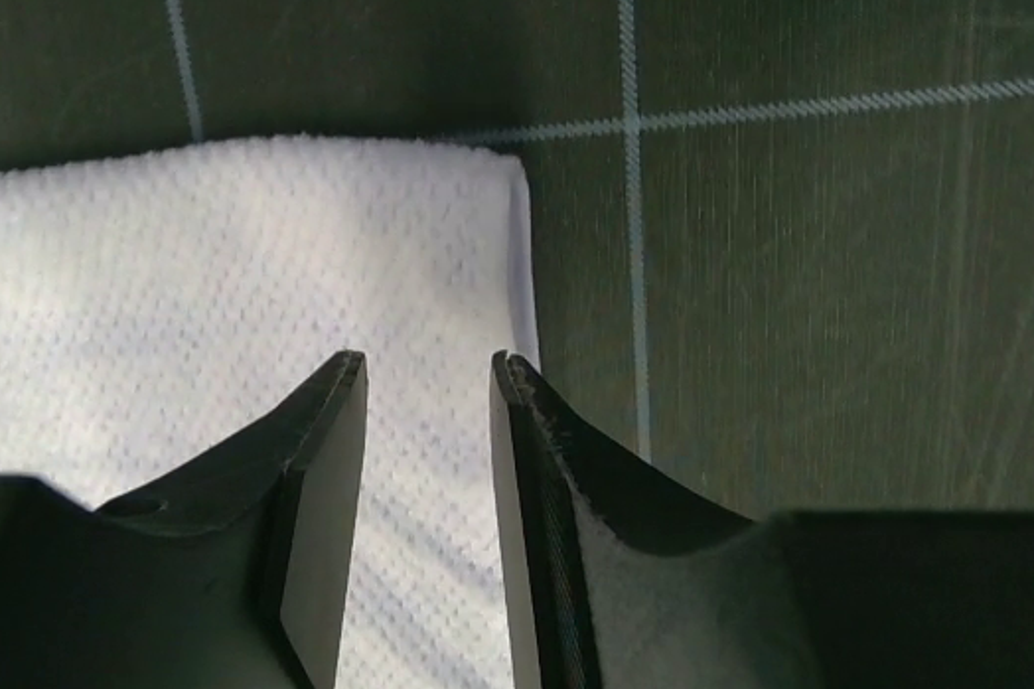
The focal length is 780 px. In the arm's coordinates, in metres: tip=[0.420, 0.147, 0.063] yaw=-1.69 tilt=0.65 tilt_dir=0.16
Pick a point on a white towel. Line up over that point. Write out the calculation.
White towel: at (77, 322)
Spot straight below the gripper: (461, 317)
Offset right in the image ≈ -0.110 m
Offset up in the image ≈ -0.011 m
Image right, in the arm's axes = (cos(yaw), sin(yaw)) = (cos(-1.69), sin(-1.69)) = (-0.119, -0.993)
Image up, in the arm's axes = (-sin(yaw), cos(yaw)) = (0.993, -0.119)
Move = offset right · image right + offset up · image up = -0.110 · (-0.119, -0.993) + (-0.011) · (0.993, -0.119) = (0.002, 0.111) m
Goal = tip + move = (0.420, 0.147) + (0.002, 0.111) = (0.422, 0.258) m
Distance to move = √(0.002² + 0.111²) = 0.111 m
Lined up to begin with (within 0.02 m)? 0.111 ≥ 0.02, so no
